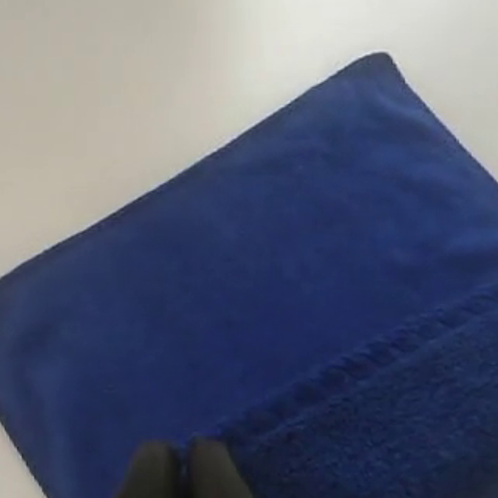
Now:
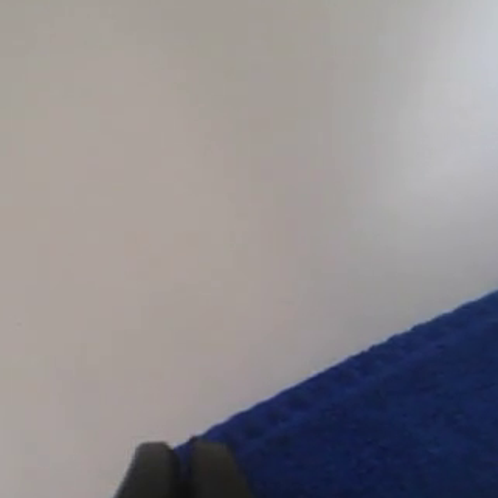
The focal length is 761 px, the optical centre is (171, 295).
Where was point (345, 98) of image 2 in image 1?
[51, 51]
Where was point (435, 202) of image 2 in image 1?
[103, 108]
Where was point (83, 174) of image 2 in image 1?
out of view
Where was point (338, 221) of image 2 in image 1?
[48, 124]
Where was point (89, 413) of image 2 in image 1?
out of view
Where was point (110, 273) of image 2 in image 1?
out of view
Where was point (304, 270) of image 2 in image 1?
[30, 154]
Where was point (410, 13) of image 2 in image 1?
out of view
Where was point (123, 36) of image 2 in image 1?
out of view
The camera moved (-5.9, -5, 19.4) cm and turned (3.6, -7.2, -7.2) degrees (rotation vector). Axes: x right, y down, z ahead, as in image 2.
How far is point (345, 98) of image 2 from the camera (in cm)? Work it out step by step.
Match in image 1: (51, 51)
Lens distortion: small
Without the rotation = (51, 51) rotated by (-3.6, 7.2, 7.2) degrees = (176, 98)
Parallax in x = 176 - 345 = -169 px
Pixels from centre = 176 - 171 = 5 px
Depth = (focal length · move right - pixels from centre · move ahead) / parallax = (761 · (-5.9) - 5 · 19.4) / (-169) = (-4489.9 - 97) / (-169) = -4586.9 / (-169) = 27.1 cm
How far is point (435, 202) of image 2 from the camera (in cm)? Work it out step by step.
Match in image 1: (103, 108)
Lens distortion: small
Without the rotation = (103, 108) rotated by (-3.6, 7.2, 7.2) degrees = (220, 157)
Parallax in x = 220 - 435 = -215 px
Pixels from centre = 220 - 171 = 49 px
Depth = (focal length · move right - pixels from centre · move ahead) / parallax = (761 · (-5.9) - 49 · 19.4) / (-215) = (-4489.9 - 950.6) / (-215) = -5440.5 / (-215) = 25.3 cm
